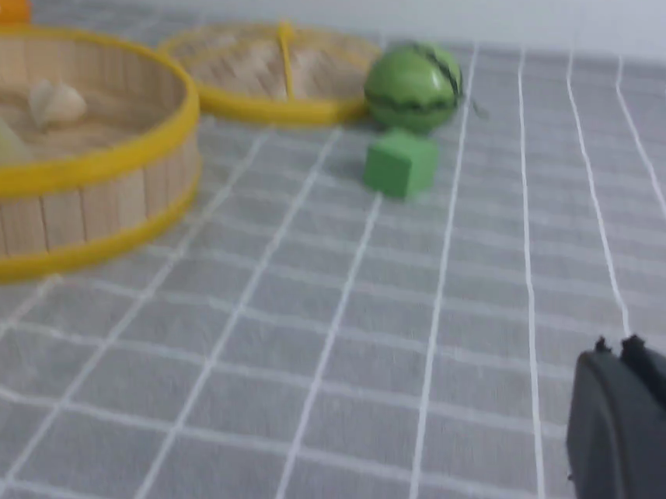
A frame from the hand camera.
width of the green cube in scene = 0.05 m
